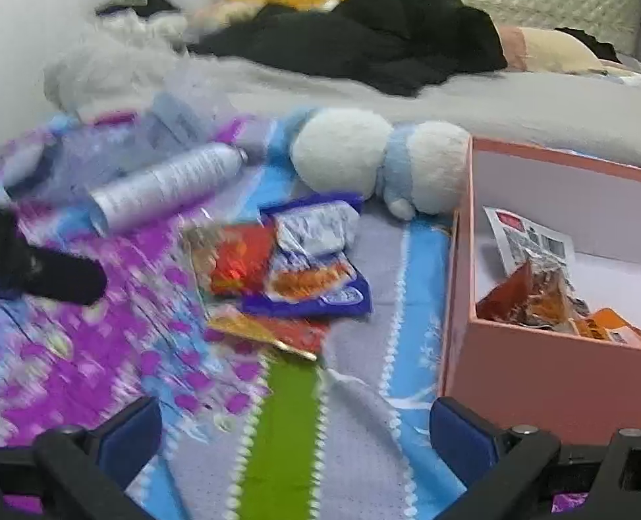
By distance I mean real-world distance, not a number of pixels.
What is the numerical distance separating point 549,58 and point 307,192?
2.994 ft

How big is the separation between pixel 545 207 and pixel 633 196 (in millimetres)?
105

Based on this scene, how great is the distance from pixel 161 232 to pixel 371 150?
0.255 m

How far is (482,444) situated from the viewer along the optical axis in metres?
0.097

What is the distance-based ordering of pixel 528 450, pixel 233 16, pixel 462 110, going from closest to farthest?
pixel 528 450, pixel 462 110, pixel 233 16

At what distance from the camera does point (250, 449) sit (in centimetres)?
30.0

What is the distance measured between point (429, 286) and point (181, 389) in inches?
9.63

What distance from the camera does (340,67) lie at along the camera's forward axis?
841 mm

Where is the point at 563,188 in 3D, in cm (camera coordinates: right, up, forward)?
(26.2, 7.9, 47.8)

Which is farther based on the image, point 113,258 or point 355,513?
point 113,258

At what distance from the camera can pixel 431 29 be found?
3.058ft

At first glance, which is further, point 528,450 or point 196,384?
point 196,384

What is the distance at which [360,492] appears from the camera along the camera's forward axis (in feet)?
0.908

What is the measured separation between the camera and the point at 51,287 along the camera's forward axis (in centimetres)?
14.6

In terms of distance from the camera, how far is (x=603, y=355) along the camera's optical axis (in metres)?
0.225

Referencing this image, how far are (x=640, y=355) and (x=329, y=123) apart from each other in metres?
0.441

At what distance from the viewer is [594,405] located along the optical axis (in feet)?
0.795

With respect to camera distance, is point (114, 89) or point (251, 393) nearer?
point (251, 393)

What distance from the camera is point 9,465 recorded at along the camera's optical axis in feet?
0.233

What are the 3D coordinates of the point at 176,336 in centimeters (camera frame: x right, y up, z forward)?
(-11.9, -6.3, 38.9)

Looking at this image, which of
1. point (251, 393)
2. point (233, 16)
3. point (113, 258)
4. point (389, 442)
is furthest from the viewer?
point (233, 16)

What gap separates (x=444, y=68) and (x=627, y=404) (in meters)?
0.839

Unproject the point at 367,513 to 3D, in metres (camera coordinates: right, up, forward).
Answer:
(0.030, -0.151, 0.264)
